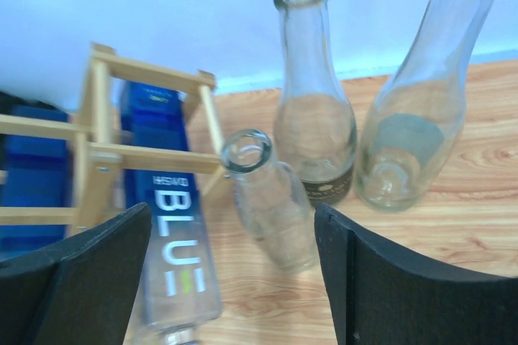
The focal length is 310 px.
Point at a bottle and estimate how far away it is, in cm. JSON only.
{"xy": [414, 126], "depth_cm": 24.6}
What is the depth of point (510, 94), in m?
0.414
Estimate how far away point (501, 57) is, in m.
0.448
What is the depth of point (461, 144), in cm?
40.1
